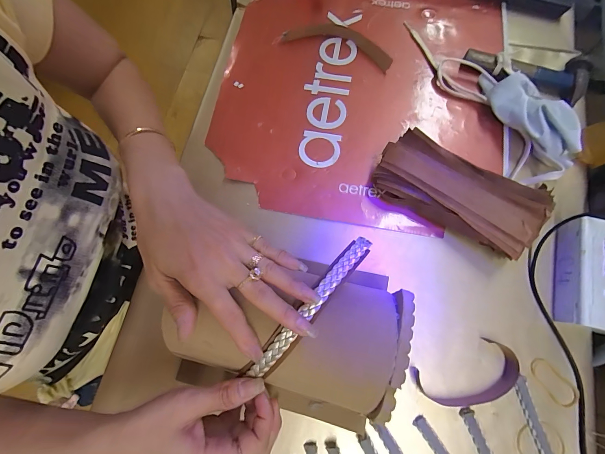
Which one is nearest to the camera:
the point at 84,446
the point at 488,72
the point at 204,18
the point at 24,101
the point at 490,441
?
the point at 24,101

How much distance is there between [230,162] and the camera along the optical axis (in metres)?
0.404

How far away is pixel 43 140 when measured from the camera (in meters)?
0.198

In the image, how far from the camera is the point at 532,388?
1.044 ft

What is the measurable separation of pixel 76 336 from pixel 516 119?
570mm

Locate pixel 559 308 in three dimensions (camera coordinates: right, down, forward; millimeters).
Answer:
(290, 92, 335)

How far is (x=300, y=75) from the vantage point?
436 millimetres

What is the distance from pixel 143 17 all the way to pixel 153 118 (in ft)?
5.393

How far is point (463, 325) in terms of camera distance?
1.130ft

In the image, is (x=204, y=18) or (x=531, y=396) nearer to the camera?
(x=531, y=396)

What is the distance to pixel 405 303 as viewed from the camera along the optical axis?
9.93 inches

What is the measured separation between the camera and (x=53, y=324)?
0.714 ft

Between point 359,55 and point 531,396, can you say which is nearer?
point 531,396

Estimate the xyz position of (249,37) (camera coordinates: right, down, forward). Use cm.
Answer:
(-8.1, -28.8, 45.1)

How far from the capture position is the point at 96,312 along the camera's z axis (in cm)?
31.3

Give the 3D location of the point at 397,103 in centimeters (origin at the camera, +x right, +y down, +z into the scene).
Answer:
(13.5, -17.4, 42.0)

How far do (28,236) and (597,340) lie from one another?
0.550m

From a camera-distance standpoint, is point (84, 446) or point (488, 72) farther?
point (488, 72)

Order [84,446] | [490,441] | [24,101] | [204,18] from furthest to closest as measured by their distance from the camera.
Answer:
1. [204,18]
2. [490,441]
3. [84,446]
4. [24,101]

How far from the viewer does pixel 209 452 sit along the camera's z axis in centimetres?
22.2

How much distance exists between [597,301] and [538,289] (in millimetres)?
50

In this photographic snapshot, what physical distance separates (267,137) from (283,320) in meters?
0.273

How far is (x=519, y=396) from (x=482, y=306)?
9.5 centimetres
